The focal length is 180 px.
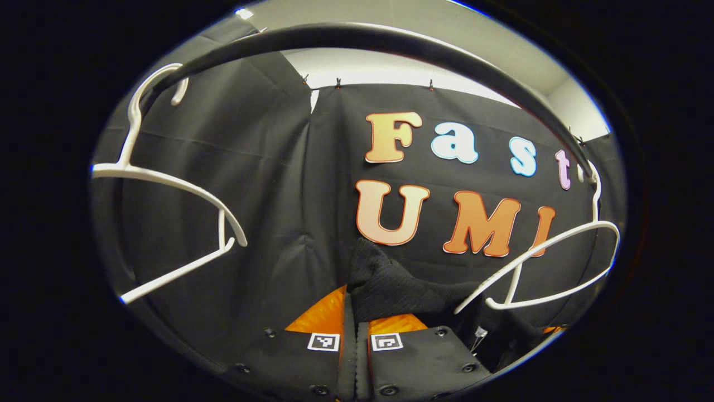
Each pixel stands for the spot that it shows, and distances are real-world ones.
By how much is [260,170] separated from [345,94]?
0.84 m

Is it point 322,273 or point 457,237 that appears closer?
point 457,237

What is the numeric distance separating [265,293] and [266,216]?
41.6 centimetres

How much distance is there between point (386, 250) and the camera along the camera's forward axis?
841mm

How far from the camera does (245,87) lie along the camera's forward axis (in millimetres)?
438

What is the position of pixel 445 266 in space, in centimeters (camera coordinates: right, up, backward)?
(42.4, -34.0, -73.6)

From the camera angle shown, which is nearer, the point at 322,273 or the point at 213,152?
the point at 213,152

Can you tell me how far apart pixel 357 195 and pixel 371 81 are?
0.95 meters

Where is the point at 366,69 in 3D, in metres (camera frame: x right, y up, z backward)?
(0.068, 1.177, -0.995)

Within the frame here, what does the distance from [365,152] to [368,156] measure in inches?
1.49

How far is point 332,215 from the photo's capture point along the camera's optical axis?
3.244ft

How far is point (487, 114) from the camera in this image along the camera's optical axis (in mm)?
714

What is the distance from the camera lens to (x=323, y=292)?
3.215 feet

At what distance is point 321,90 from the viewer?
1.01 m

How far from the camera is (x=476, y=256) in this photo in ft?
2.26

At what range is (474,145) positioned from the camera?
2.412ft

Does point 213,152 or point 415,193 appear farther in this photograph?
point 415,193

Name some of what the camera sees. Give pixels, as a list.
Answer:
- black rail [362,38]
- black ribbed garment [390,285]
- white hanger [558,257]
